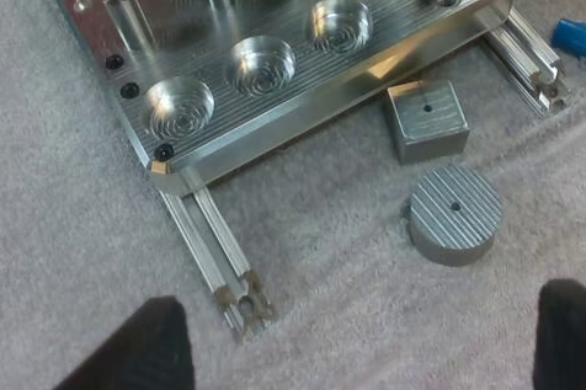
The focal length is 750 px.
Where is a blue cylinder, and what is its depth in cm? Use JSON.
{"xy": [575, 38], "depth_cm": 47.7}
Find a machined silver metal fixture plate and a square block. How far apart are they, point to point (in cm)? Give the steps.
Machined silver metal fixture plate: at (272, 10), depth ≈ 44.3 cm
Square block: at (425, 115), depth ≈ 43.6 cm
Gap across the image ≈ 10.9 cm
Depth gap = 44.3 − 43.6 = 0.7 cm
Total distance = √(gap across the image² + depth gap²) = √(10.9² + 0.7²) = 10.9 cm
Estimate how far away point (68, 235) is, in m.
0.44
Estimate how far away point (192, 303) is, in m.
0.42
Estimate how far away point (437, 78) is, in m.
0.48
